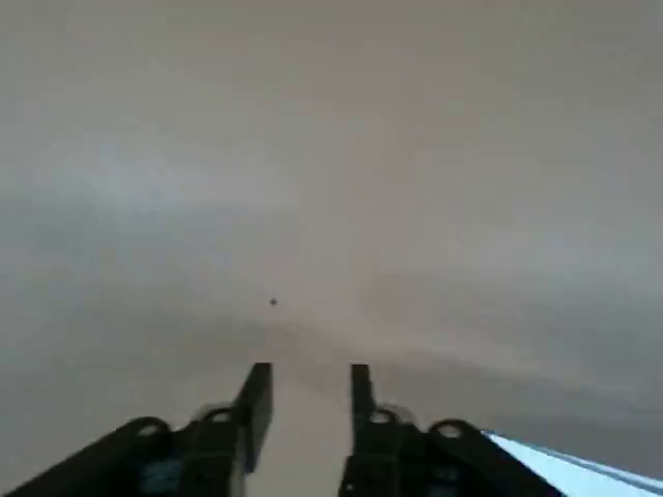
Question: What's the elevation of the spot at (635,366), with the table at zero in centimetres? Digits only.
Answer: 0.0

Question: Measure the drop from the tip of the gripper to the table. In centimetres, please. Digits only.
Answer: 7.5

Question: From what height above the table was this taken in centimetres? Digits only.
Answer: 23.0

